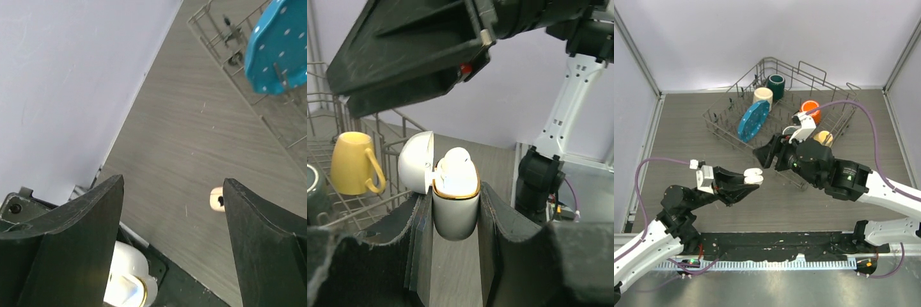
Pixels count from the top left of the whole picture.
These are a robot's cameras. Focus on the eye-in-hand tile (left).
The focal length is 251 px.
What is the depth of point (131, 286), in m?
0.154
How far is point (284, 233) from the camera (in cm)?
6.6
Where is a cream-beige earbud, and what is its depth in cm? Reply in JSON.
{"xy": [216, 200], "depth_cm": 45.7}
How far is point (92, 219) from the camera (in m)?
0.096
